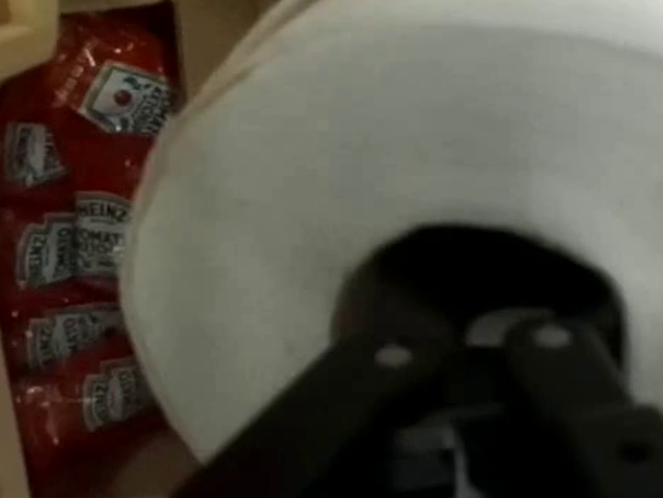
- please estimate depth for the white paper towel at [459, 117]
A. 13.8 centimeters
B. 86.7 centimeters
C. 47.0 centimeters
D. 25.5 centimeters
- A
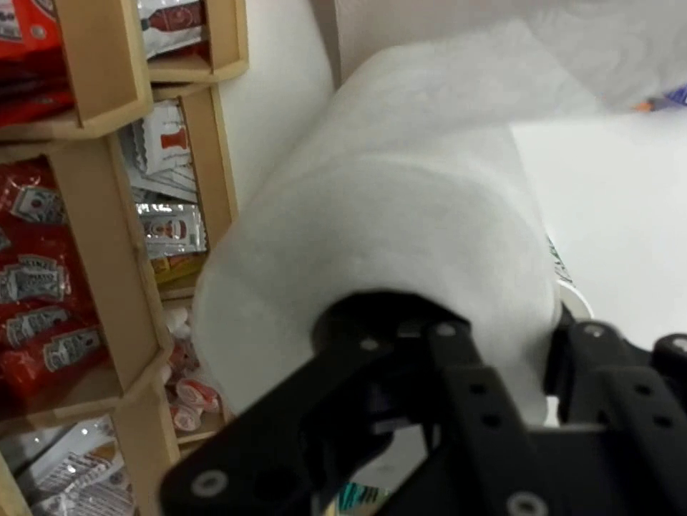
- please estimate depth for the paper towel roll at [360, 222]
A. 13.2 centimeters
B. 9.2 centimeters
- A
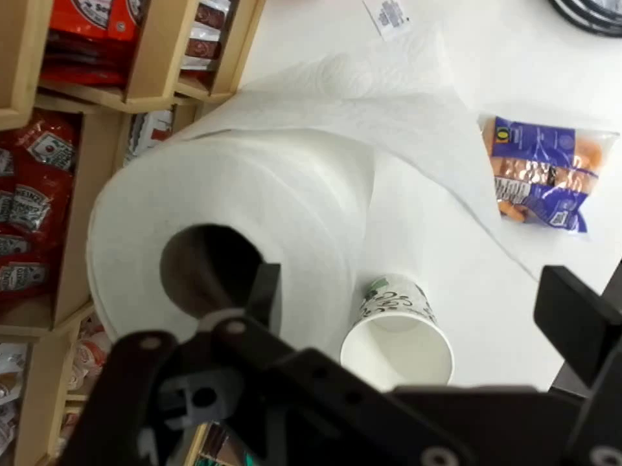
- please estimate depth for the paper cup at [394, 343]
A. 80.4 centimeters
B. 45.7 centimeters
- B
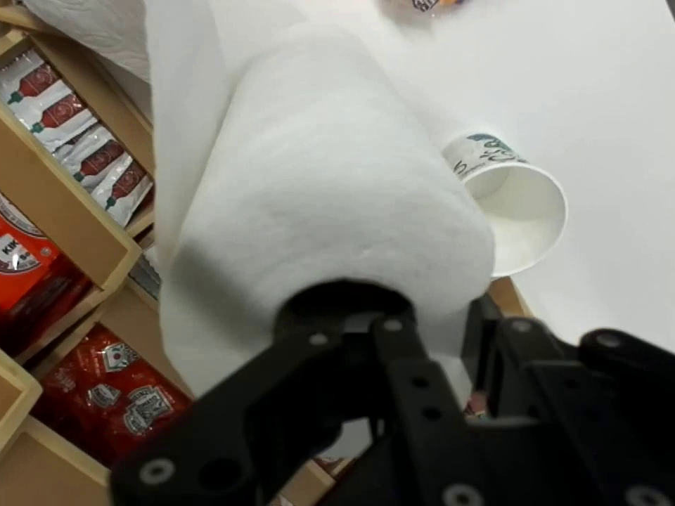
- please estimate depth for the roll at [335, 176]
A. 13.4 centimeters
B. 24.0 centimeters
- A
